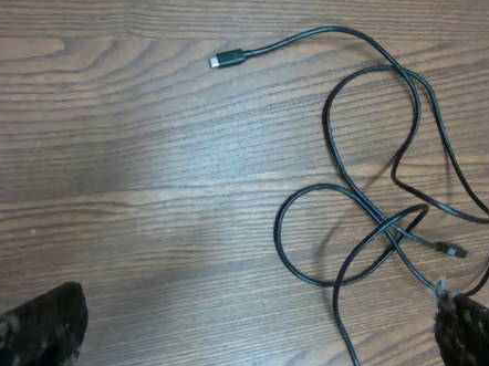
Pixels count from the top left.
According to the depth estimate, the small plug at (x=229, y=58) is 309 mm from the camera.
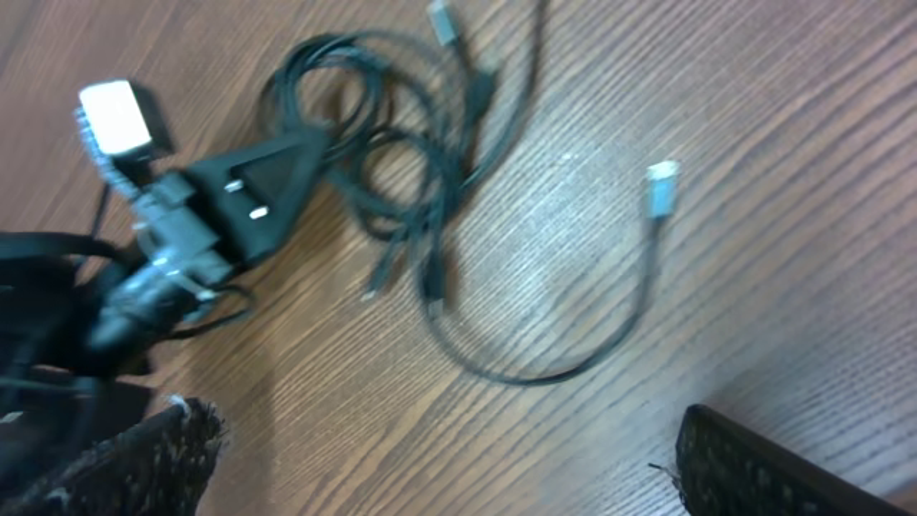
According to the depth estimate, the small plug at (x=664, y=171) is 266 mm from the camera.
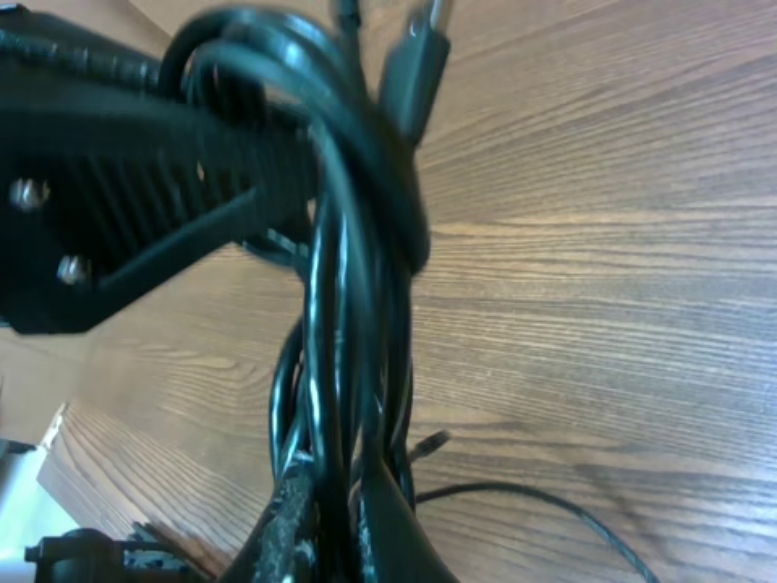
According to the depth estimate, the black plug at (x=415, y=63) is 98 mm from the camera.
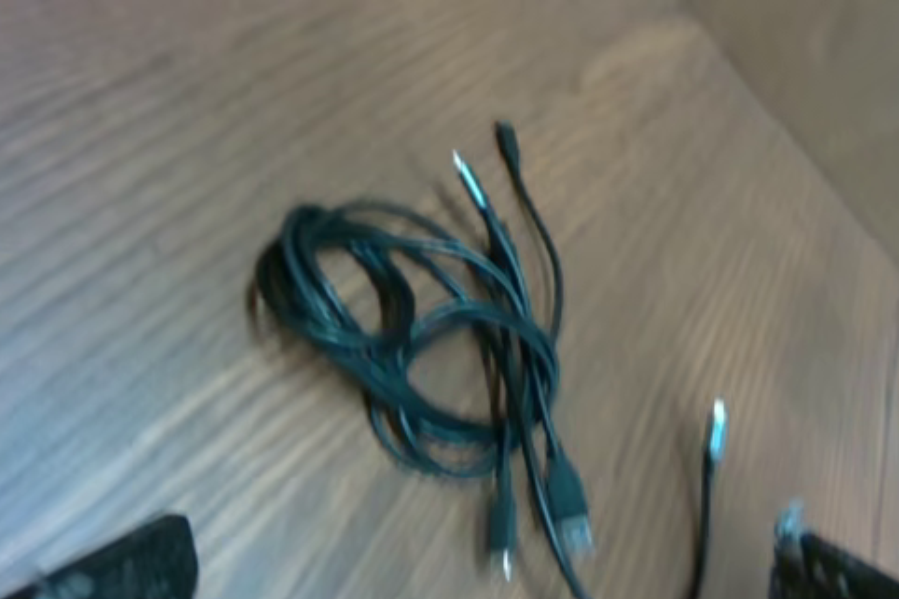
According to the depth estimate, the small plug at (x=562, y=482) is 273 mm from the camera.
